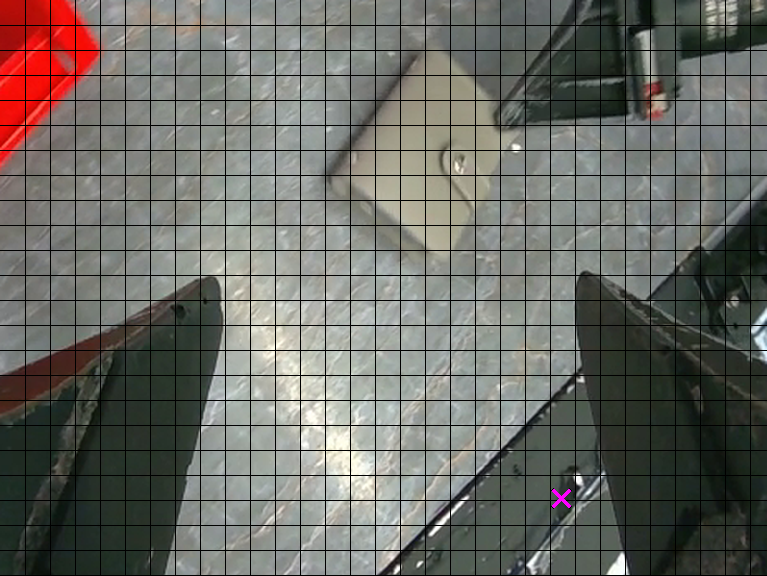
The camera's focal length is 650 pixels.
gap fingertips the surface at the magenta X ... 325 millimeters
